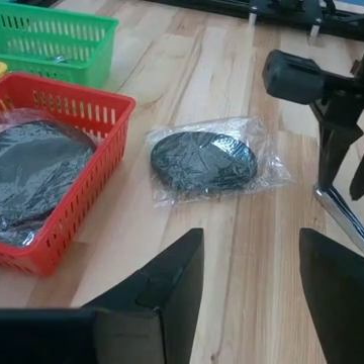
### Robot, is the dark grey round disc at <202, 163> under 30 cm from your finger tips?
Yes.

